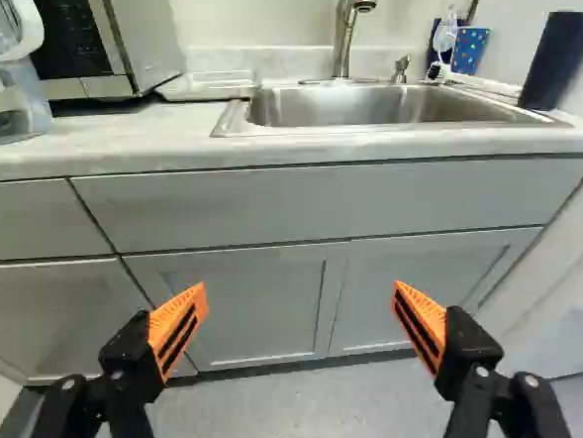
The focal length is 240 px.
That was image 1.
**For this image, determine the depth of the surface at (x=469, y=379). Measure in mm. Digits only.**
95

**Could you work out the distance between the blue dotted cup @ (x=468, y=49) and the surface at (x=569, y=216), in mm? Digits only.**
531

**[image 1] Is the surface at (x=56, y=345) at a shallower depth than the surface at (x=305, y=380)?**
yes

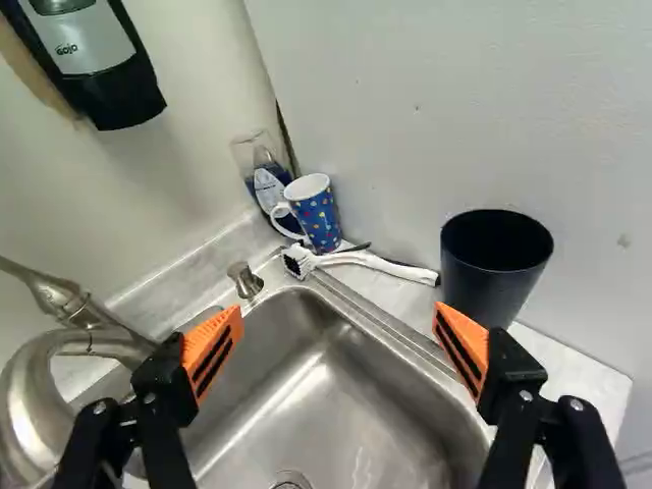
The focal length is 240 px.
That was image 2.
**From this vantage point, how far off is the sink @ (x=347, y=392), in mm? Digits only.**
501

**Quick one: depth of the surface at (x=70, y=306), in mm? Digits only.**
297

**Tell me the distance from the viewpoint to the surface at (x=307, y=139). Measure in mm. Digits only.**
433

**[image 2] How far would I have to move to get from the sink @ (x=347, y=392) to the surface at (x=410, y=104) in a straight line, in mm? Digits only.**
511

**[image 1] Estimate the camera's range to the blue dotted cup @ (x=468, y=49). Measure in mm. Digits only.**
684

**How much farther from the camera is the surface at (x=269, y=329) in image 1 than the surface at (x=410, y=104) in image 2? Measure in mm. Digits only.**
394

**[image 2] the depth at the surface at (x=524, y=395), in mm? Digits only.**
103

